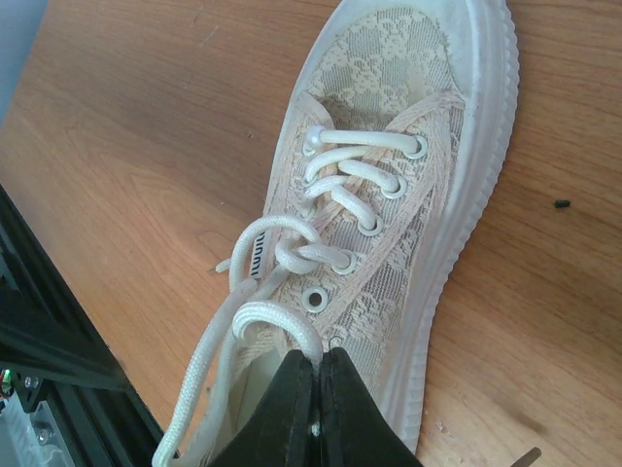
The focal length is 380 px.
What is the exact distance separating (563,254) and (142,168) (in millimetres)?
301

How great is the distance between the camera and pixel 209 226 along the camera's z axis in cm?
26.1

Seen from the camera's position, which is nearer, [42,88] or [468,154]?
[468,154]

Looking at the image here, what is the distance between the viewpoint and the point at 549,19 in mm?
161

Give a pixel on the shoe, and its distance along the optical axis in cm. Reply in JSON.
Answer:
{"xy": [408, 185], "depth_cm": 13.2}

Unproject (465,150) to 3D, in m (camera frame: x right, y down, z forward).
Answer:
(0.053, -0.029, 0.131)

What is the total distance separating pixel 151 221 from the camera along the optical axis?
0.985 ft

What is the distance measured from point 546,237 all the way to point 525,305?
28 millimetres

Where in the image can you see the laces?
(291,248)

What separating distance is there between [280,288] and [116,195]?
0.869ft

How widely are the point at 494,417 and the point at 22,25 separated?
2.316 feet

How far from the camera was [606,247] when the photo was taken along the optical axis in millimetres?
140

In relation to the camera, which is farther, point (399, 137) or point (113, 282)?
point (113, 282)

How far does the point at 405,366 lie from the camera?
0.146m

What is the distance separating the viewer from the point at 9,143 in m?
0.502

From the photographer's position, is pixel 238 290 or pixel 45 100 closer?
pixel 238 290

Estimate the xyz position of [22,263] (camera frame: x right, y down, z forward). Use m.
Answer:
(-0.328, 0.034, 0.428)

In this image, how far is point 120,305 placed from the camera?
12.06 inches

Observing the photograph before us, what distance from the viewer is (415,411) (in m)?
0.158
